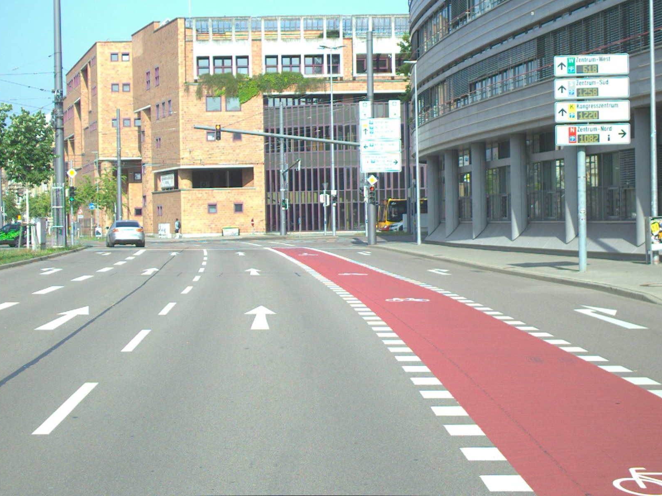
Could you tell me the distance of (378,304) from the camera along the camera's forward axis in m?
23.2

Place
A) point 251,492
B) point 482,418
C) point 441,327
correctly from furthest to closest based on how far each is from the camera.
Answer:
1. point 441,327
2. point 482,418
3. point 251,492

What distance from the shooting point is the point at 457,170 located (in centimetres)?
6428

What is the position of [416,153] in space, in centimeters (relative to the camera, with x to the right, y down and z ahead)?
(462, -508, 7682)

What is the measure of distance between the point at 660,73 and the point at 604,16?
209 inches

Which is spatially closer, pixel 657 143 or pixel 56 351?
pixel 56 351

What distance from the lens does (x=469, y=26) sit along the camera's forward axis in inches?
2351

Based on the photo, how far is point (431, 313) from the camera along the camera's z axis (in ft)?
70.2

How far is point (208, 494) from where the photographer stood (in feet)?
25.4

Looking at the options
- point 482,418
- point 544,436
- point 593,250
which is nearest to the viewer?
point 544,436

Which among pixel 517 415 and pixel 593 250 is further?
pixel 593 250

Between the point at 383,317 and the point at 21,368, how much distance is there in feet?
25.1

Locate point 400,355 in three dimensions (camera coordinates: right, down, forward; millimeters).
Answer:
(741, 1143, 15182)

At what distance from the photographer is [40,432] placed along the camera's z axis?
9.84 meters

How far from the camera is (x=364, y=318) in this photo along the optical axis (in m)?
20.3

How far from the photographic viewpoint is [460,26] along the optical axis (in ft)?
201

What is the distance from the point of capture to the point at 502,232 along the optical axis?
5610cm

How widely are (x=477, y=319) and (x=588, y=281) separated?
35.7 feet

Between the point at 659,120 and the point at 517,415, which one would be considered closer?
the point at 517,415

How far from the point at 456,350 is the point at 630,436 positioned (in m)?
5.92

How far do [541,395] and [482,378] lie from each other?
42.2 inches

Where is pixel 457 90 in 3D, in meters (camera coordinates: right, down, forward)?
(5.61, -6.93, 62.82)

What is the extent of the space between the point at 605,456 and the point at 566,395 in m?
3.03
